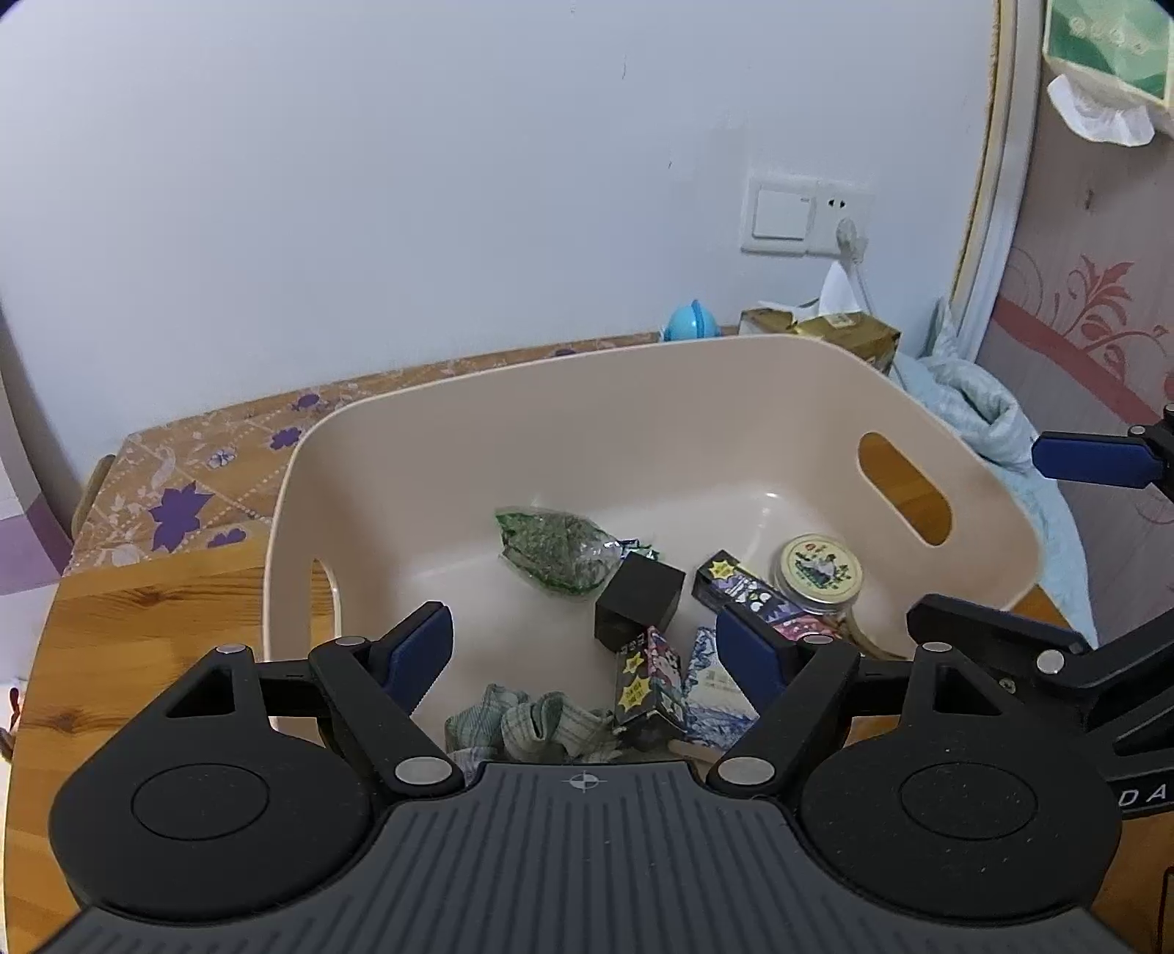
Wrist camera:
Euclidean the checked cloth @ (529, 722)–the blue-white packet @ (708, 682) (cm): 8.3
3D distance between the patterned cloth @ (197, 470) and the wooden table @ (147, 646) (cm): 18.1
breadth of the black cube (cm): 3.6
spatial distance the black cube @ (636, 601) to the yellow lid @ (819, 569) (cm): 11.1
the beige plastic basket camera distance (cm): 29.0
